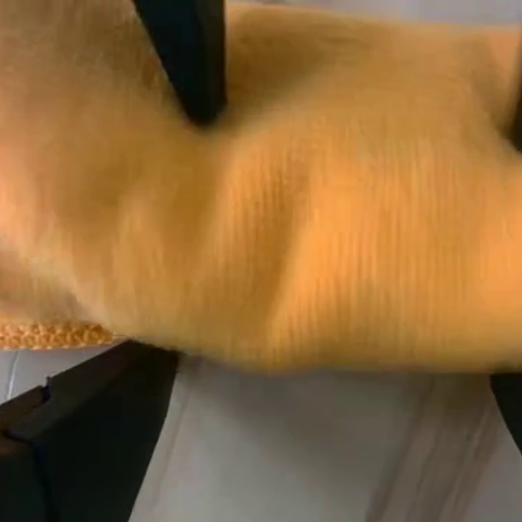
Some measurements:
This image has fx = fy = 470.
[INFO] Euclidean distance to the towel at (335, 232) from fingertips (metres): 0.045
